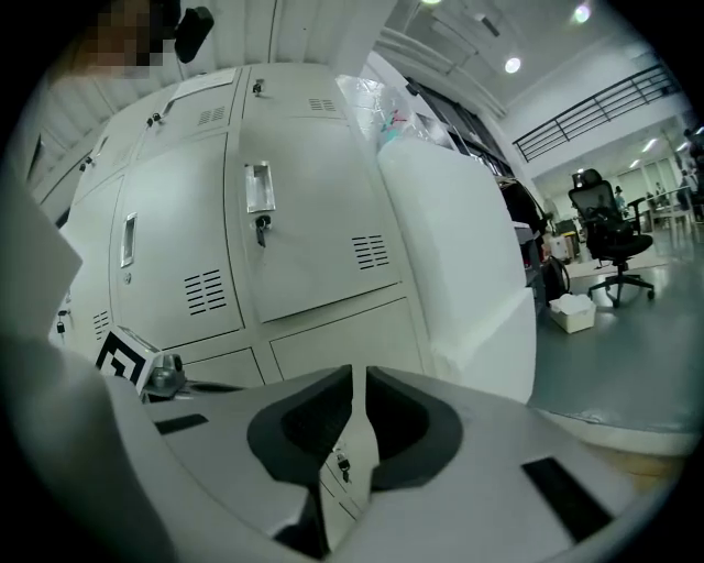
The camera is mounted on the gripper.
### distance from camera to pixel (x=389, y=263)? (in inches)
13 in

### Okay, pixel (x=306, y=199) versus pixel (x=264, y=285): which one's closer to the camera?
pixel (x=264, y=285)

### Order pixel (x=400, y=302) and pixel (x=502, y=273) by distance to the camera: which is closest?
pixel (x=400, y=302)

### Estimate depth: pixel (x=356, y=309). (in inches)
12 in

### Camera-to-pixel (x=363, y=244) range? (in inches)
12 in

### What's the distance between pixel (x=363, y=244) and pixel (x=356, y=309)? (in inches)
5 in

### Now find how far pixel (x=306, y=199) is from pixel (x=389, y=263). (in inches)
8 in

